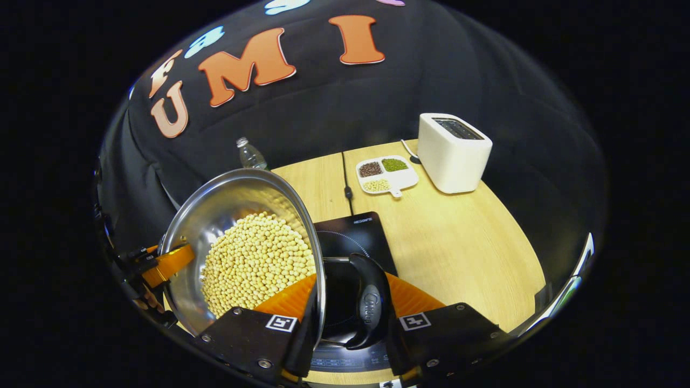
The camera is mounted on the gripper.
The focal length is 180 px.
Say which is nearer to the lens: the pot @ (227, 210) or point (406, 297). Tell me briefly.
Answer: Point (406, 297), by the look of it.
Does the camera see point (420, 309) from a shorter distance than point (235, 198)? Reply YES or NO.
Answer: YES
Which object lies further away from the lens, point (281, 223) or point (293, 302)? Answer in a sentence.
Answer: Point (281, 223) lies farther out.
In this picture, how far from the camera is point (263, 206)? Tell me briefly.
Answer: Depth: 20.8 centimetres.
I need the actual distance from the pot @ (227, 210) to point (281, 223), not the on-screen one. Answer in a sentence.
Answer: It's about 9.6 centimetres.
